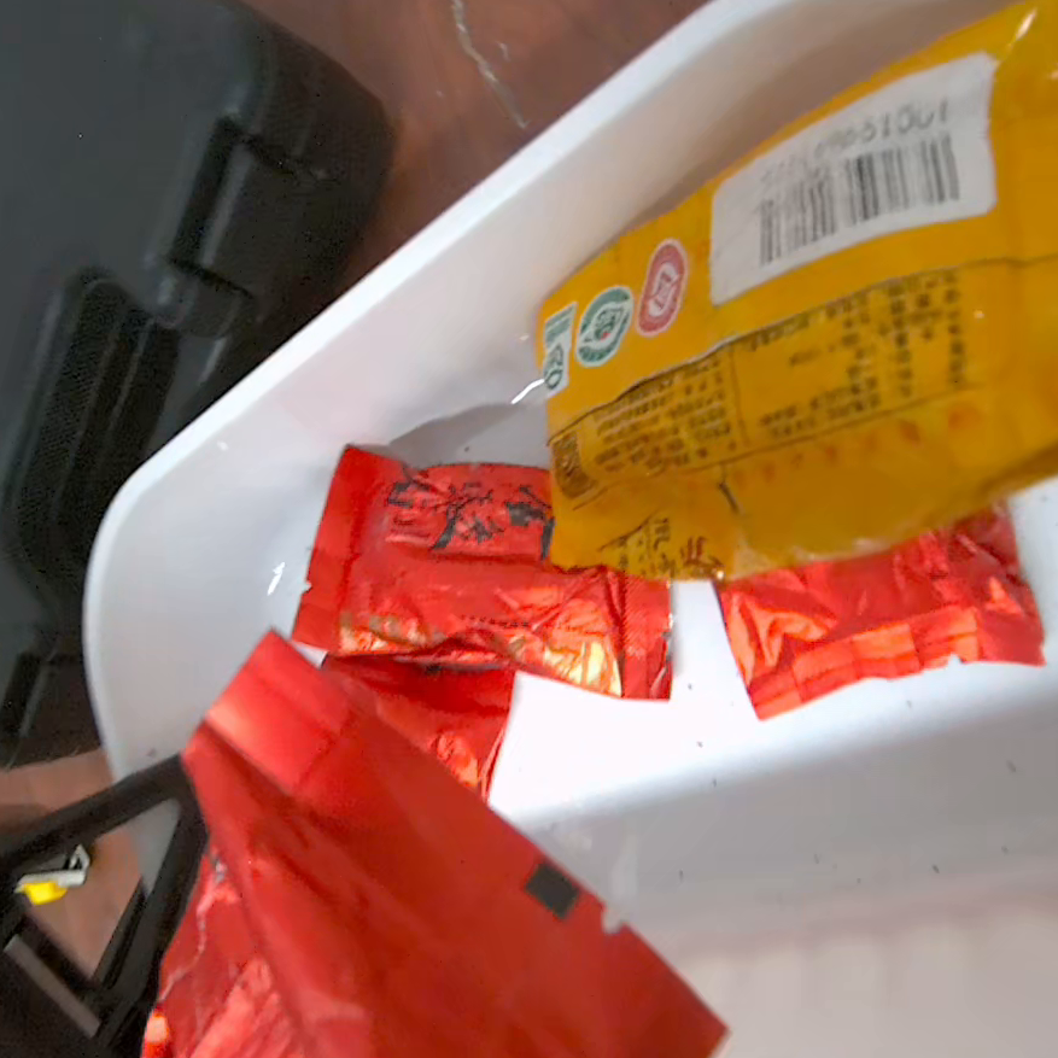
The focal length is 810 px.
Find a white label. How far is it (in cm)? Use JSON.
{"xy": [893, 168], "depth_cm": 11.3}
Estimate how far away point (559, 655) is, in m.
0.197
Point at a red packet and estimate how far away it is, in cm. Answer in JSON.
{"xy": [828, 625], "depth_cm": 17.2}
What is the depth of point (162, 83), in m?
0.199
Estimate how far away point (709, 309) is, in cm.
13.2
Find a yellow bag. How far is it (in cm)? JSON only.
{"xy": [852, 344], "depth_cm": 11.6}
